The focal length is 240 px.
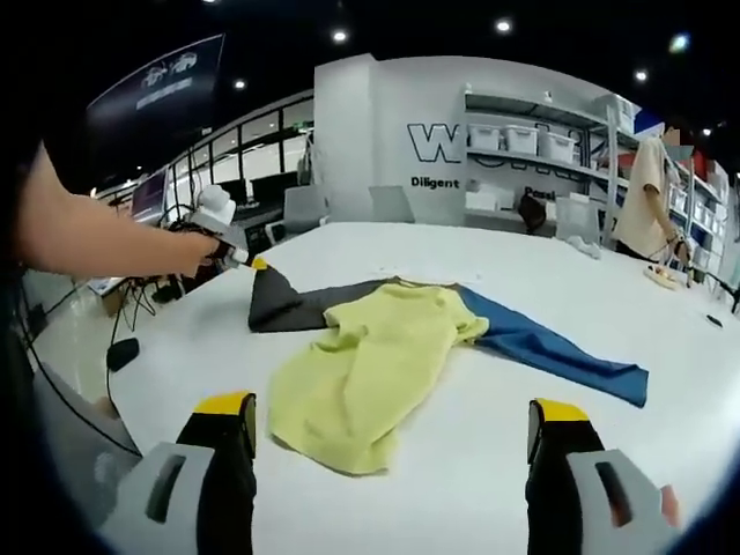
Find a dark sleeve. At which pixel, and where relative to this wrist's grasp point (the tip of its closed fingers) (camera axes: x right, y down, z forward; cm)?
(306,303), offset (-15.5, -3.1, 31.0)

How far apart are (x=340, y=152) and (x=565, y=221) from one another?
89.84 inches

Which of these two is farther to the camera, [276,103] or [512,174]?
[276,103]

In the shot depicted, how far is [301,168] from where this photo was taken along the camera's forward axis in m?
2.38

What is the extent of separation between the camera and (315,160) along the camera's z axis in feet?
7.61

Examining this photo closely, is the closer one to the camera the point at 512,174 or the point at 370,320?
the point at 370,320

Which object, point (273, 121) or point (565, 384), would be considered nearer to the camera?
point (565, 384)

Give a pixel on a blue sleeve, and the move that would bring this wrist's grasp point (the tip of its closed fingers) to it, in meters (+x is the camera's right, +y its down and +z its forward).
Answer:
(555, 347), offset (0.232, 0.026, 0.152)

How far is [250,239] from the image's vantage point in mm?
1961

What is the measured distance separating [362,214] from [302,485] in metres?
2.58

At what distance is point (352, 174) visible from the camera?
7.818 feet

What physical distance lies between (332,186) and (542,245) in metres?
2.27

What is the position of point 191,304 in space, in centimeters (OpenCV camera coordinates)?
(-46.7, 3.5, 45.5)

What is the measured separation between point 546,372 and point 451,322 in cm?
15.2

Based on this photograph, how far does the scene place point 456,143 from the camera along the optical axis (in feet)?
7.26

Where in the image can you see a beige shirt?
(635, 214)

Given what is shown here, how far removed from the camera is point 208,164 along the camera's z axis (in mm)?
3627

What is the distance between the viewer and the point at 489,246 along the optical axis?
2.525 ft

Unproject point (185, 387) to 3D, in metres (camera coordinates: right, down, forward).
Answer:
(-0.278, 0.136, 0.236)

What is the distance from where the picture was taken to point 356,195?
2.47m
